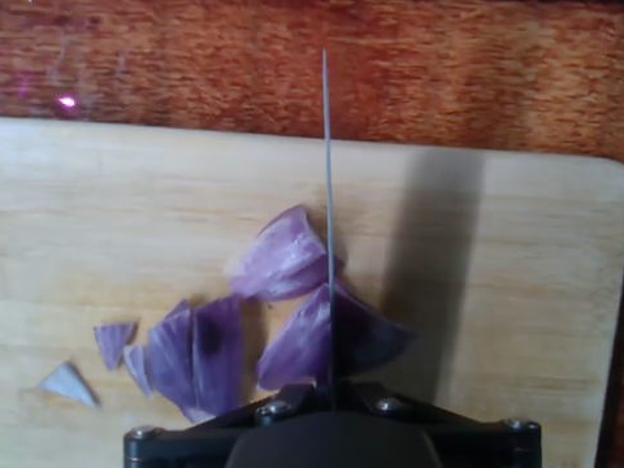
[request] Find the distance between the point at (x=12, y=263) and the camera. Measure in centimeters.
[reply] about 26.4 centimeters
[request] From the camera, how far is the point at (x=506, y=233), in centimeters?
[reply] about 24.9 centimeters
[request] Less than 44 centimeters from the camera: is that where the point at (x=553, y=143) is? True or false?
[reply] true
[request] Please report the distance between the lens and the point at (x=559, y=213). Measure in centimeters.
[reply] about 24.7 centimeters
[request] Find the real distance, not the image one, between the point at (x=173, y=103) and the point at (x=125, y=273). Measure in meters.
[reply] about 0.078 meters
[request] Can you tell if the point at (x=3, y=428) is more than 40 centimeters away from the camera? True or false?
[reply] false
